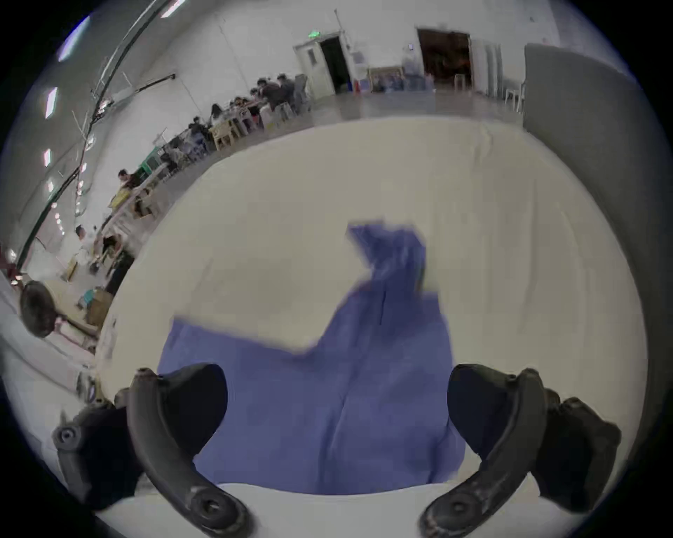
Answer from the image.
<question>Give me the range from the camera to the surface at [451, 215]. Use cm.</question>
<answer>35.0 cm.</answer>
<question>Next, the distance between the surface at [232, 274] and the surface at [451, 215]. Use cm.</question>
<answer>48.4 cm</answer>
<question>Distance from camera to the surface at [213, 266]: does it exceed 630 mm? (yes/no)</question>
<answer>no</answer>
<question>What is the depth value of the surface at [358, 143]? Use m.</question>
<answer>Close to 0.673 m.</answer>
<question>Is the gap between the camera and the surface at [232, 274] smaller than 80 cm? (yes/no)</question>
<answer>yes</answer>
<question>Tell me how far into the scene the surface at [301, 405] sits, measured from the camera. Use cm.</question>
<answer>Roughly 22.5 cm.</answer>
